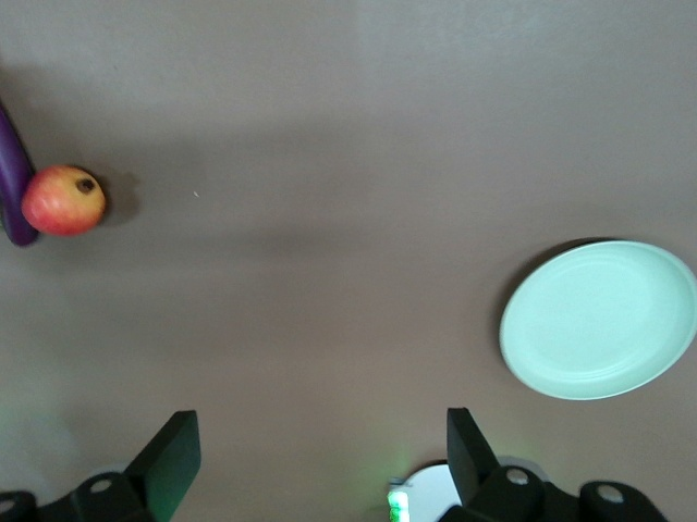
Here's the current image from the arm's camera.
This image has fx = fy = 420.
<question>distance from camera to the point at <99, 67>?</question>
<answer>about 443 mm</answer>
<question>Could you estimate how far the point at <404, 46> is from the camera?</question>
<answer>about 414 mm</answer>
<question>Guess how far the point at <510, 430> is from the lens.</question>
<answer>about 611 mm</answer>
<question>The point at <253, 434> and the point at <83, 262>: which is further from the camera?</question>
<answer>the point at <253, 434></answer>
